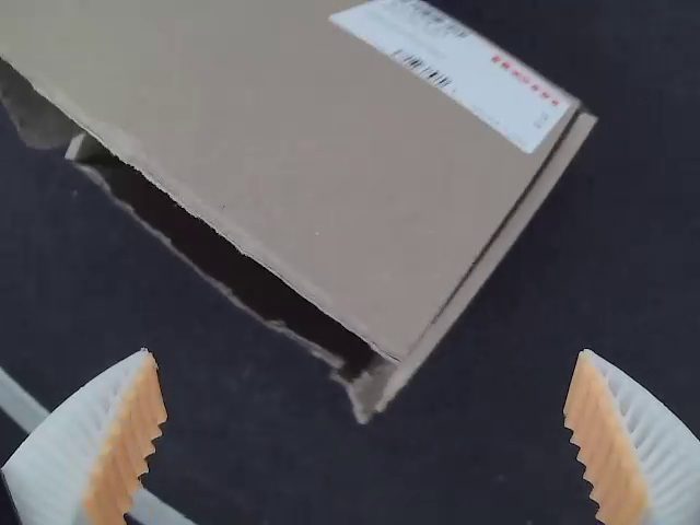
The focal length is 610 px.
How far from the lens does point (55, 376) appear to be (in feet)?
1.166

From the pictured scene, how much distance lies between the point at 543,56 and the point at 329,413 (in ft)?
0.705

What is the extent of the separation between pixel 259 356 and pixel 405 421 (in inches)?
3.34

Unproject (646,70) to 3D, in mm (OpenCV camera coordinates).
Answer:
(145, -103, 252)

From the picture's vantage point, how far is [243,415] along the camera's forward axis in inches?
12.80

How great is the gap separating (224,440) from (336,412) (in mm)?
71

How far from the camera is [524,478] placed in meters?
0.294

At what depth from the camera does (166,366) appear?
13.08 inches

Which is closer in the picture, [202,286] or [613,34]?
[613,34]

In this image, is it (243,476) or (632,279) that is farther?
(243,476)

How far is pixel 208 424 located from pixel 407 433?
0.378 ft

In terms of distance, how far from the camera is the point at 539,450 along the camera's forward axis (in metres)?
0.291

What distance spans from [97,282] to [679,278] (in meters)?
0.330

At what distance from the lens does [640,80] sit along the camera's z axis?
0.834 ft

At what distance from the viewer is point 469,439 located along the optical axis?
0.298 metres

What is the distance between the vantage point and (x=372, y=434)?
12.20 inches

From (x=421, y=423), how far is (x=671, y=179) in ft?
0.591

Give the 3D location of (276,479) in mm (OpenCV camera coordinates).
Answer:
(-47, 117, 326)

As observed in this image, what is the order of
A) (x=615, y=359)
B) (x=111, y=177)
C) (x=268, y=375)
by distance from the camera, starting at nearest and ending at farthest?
(x=111, y=177)
(x=615, y=359)
(x=268, y=375)

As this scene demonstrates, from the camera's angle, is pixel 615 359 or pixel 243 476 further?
pixel 243 476

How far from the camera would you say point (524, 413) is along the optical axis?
0.291 metres

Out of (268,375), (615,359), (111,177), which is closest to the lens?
(111,177)

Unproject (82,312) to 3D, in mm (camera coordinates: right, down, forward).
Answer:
(-173, 23, 343)
